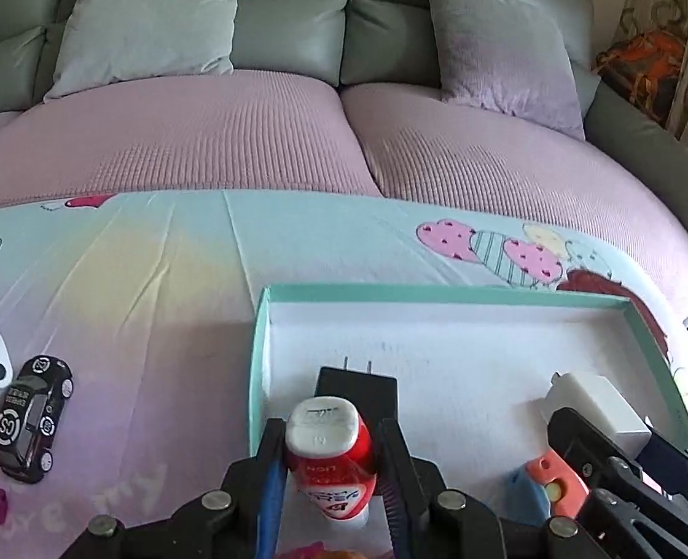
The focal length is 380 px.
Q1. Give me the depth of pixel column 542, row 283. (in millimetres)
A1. around 288 millimetres

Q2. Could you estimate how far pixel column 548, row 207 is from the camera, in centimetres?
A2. around 43.4 centimetres

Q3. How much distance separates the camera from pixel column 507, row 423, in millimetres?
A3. around 189 millimetres

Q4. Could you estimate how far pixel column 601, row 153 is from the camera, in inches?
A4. around 29.3 inches

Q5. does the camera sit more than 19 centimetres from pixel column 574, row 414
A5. nope

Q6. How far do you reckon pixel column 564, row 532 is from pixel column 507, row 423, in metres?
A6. around 0.142 metres

